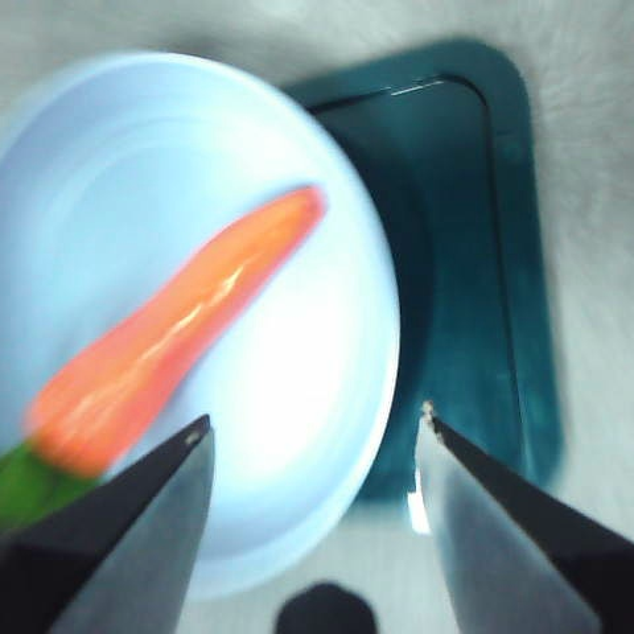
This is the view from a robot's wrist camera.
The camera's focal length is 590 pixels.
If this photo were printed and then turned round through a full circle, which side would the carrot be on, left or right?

Left.

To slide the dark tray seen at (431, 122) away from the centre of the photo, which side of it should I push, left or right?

Left.

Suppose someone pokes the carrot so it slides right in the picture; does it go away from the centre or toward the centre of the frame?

Toward the centre.

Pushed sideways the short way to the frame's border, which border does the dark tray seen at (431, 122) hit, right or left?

Right.

